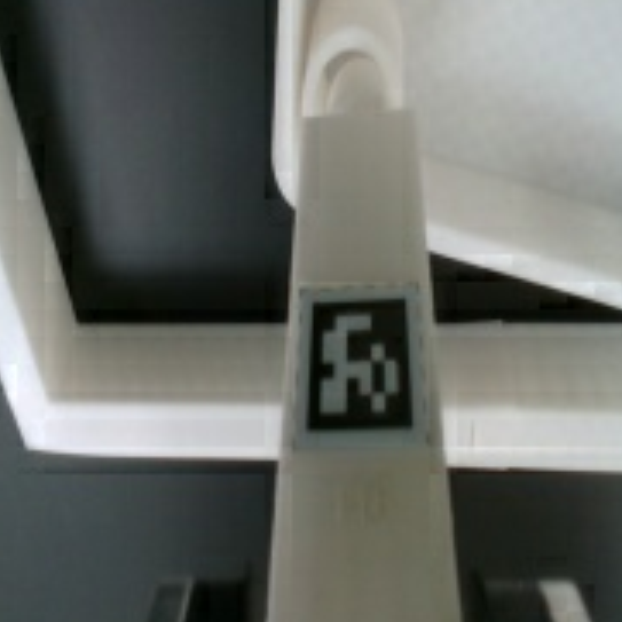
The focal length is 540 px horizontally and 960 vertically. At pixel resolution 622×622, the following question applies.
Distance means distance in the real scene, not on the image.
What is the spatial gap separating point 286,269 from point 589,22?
12.9 centimetres

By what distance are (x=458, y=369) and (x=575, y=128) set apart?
0.230ft

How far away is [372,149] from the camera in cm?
10.9

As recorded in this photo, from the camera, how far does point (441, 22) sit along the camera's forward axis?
0.190m

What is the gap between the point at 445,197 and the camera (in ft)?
0.658

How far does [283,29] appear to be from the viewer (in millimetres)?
169

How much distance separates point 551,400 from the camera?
21.9 cm

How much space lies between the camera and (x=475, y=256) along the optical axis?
0.192 meters

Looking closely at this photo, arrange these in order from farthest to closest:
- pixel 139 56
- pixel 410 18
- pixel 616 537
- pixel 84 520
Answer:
pixel 84 520
pixel 616 537
pixel 139 56
pixel 410 18

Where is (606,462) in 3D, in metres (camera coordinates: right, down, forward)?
(0.122, 0.035, 0.221)

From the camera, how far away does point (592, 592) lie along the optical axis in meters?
0.306

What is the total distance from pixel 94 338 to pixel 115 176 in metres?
0.053

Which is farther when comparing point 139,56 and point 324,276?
point 139,56

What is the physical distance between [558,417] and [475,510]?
0.269 ft

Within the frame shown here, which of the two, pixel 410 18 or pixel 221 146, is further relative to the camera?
pixel 221 146

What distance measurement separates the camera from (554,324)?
0.775 ft

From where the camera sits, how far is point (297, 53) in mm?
172

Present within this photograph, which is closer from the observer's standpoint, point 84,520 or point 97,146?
point 97,146

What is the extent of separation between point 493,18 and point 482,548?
17.8 cm

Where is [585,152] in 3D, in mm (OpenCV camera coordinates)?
(103, -33, 202)

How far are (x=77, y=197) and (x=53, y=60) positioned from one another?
37 mm

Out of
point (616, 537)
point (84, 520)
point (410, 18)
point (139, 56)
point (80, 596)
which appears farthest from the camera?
point (80, 596)

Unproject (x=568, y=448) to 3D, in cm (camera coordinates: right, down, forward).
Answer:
(10.6, 3.2, 22.2)
